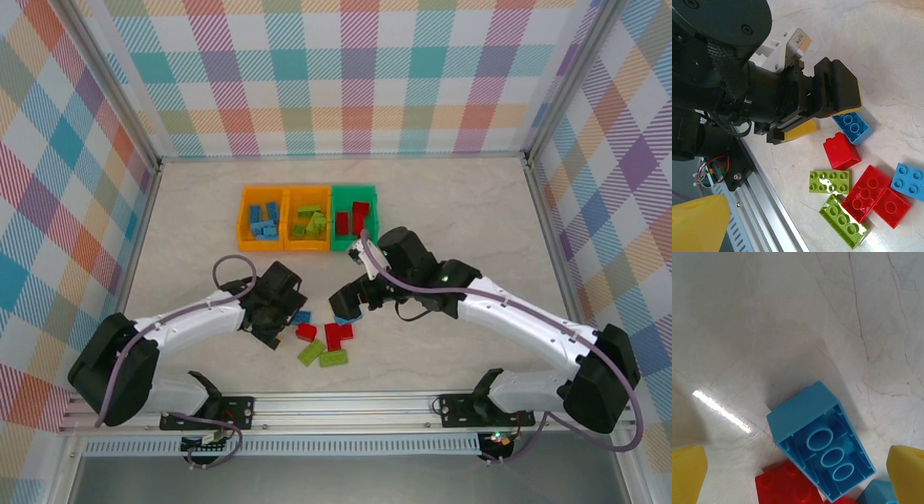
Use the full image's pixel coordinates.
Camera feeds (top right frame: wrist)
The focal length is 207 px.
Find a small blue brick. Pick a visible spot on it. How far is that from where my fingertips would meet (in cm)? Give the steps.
Where the fingertips would meet: pixel (830, 204), depth ≈ 9.3 cm
Small blue brick: pixel (852, 127), depth ≈ 28.0 cm
Forward = object depth − fingertip depth = 28.0 − 9.3 = 18.7 cm
Right of the fingertips ≈ 3.2 cm
Down from the fingertips ≈ -3.4 cm
Straight-line distance = √(forward² + right² + down²) = √(18.7² + 3.2² + (-3.4)²) = 19.3 cm
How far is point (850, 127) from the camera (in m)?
0.280
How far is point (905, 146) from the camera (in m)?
0.259
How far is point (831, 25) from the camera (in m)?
0.372
